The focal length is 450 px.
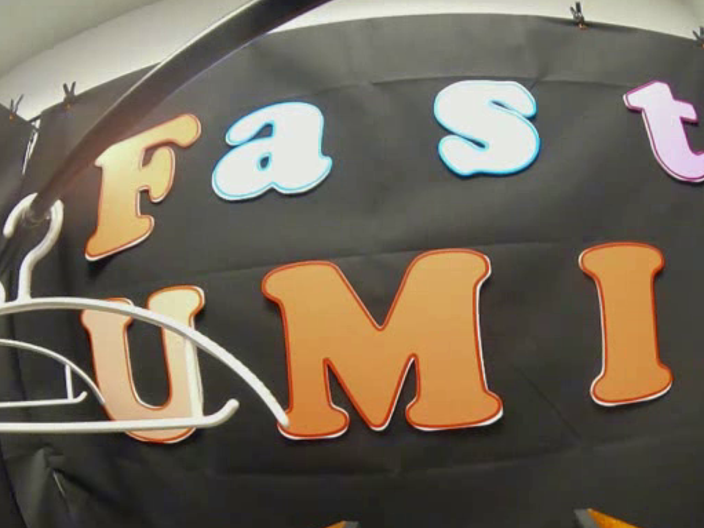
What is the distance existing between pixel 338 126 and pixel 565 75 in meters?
0.509

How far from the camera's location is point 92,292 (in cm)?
76.8

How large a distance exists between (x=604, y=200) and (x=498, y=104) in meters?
0.304

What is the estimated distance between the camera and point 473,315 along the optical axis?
680 millimetres

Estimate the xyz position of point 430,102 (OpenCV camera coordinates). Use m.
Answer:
(0.137, -0.369, 0.820)

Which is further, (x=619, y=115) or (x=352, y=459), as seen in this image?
(x=619, y=115)

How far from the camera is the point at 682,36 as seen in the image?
0.884 meters

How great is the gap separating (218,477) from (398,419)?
346 millimetres

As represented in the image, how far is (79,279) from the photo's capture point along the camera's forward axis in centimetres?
78.2

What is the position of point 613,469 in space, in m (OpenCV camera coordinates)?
(0.435, 0.390, 0.572)

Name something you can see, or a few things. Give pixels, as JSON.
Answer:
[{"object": "hangers", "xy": [77, 361]}]

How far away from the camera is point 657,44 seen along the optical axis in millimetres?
843

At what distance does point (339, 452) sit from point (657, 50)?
1305 millimetres

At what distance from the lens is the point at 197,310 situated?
730 millimetres

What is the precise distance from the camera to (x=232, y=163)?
0.827 meters

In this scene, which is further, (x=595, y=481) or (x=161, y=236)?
(x=161, y=236)

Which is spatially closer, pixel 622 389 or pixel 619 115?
pixel 622 389

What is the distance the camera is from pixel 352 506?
2.041ft
